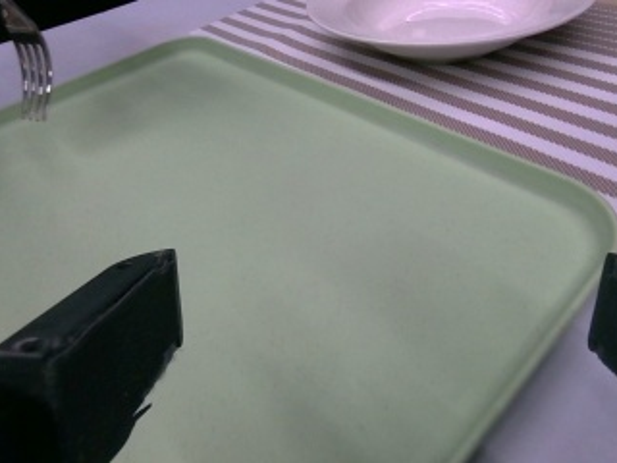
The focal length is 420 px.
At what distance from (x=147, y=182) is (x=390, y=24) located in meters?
0.234

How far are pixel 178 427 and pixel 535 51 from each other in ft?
1.034

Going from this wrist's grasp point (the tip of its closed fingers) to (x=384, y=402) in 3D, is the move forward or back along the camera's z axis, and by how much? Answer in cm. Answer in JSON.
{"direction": "forward", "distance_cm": 2.4}

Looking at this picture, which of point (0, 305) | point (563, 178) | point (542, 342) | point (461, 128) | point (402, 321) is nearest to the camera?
point (542, 342)

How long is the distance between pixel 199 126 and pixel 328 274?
159 mm

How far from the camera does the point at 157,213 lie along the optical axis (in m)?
0.227

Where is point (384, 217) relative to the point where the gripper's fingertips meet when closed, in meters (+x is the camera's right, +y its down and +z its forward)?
(0.018, -0.015, 0.081)

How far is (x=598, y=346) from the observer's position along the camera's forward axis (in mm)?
81

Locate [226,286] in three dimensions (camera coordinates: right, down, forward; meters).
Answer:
(-0.035, 0.024, 0.183)

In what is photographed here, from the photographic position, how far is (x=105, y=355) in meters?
0.064

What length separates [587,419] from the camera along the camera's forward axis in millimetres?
121

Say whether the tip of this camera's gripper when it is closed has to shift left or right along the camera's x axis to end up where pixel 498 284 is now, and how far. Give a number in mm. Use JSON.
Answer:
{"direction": "right", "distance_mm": 55}

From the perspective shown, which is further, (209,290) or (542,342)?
(209,290)

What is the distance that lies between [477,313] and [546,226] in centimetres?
5.5

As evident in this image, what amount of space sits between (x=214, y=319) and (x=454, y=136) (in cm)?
14.7

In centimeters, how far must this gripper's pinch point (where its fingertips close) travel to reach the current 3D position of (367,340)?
5.1

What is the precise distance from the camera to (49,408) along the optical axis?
5.5 cm

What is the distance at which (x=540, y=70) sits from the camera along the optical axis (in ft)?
0.870

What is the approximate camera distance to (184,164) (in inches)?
9.99

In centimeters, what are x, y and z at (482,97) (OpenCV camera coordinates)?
(10.9, -8.4, 25.3)

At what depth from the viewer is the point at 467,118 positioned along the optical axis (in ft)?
0.787

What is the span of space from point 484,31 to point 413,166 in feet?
0.544

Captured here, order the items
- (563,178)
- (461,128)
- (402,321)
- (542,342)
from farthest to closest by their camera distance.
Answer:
(461,128), (563,178), (402,321), (542,342)

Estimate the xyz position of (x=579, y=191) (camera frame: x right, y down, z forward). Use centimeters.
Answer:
(11.6, -1.7, 17.0)

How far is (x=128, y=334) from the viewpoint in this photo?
0.226 feet

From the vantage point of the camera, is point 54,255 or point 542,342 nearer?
point 542,342

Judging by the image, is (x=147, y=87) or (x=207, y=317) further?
(x=147, y=87)
